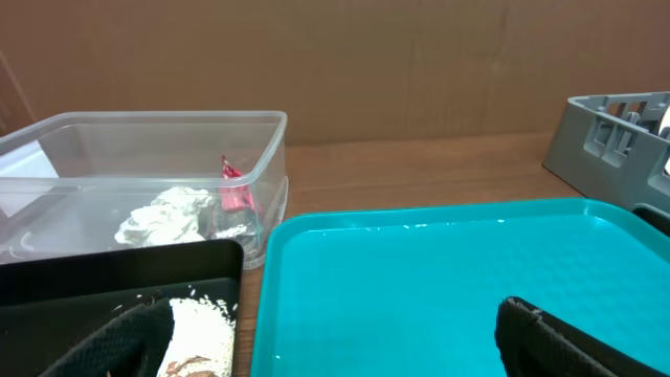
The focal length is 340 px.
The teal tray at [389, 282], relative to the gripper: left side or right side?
Right
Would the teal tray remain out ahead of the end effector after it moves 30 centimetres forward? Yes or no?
No
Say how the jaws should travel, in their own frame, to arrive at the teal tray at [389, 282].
Right: 5.1 centimetres, down: 15.0 centimetres, forward: 18.2 centimetres
